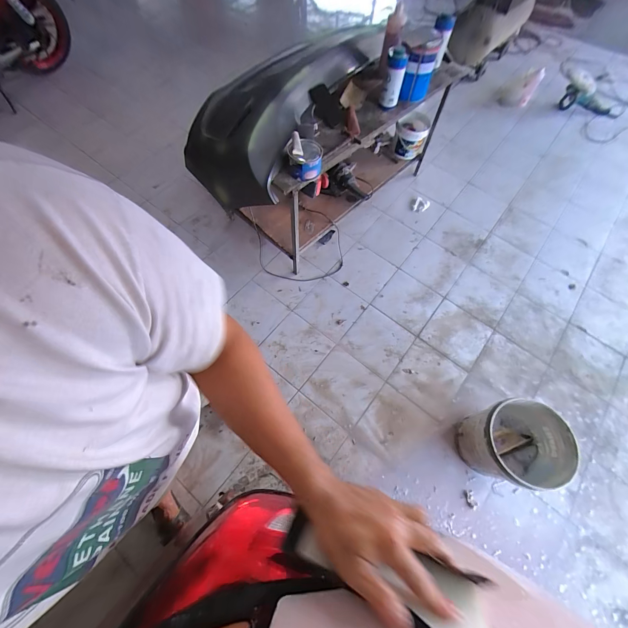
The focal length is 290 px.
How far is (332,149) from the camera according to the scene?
1212 millimetres

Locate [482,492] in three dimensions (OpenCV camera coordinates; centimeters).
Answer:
(70.4, 74.6, 122.2)

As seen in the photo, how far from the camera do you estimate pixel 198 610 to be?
0.312 m

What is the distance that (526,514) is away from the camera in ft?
3.876

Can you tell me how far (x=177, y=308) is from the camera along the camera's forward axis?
245 mm

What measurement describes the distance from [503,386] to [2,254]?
1.688 metres

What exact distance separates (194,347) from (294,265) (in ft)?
4.370

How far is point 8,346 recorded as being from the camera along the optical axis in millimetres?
140

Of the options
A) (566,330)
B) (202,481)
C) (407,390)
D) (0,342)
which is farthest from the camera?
(566,330)

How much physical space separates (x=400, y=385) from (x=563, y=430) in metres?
0.608

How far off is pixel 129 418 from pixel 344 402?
4.008 ft

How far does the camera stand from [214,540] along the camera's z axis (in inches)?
14.67

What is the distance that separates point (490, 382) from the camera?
1.410 metres

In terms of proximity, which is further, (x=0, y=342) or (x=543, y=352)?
(x=543, y=352)

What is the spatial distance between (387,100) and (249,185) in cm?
79.6

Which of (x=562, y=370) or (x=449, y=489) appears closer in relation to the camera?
(x=449, y=489)

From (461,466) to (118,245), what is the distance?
4.937ft

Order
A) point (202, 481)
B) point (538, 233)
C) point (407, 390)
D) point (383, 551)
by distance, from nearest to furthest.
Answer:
point (383, 551) < point (202, 481) < point (407, 390) < point (538, 233)

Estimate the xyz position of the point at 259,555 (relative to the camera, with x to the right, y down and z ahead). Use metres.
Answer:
(-0.068, 0.299, 0.363)

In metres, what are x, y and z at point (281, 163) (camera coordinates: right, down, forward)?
(-0.129, -0.589, 1.147)

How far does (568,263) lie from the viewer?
1.754 m

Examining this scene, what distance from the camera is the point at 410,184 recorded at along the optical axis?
1.932 m
